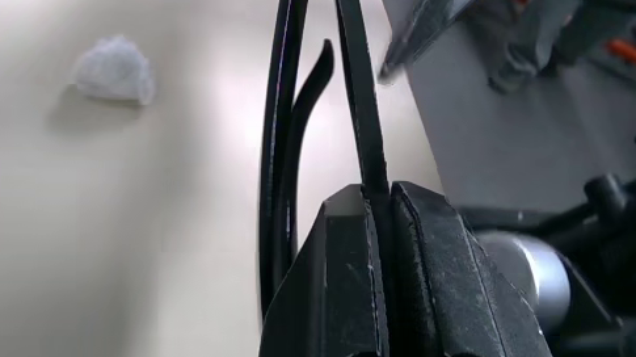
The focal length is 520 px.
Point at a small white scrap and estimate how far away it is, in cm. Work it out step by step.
Location: (113, 74)
Opposite edges: (77, 62), (152, 74)
Span in the image = sqrt((152 - 77)^2 + (74 - 62)^2) = 76 px
Actual span ≈ 3.2 cm
Depth = focal length * actual span / span in the image = 520 * 3.2 / 76 = 21.9 cm
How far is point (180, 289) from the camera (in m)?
0.184
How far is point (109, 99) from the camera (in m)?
0.220
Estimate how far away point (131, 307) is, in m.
0.174
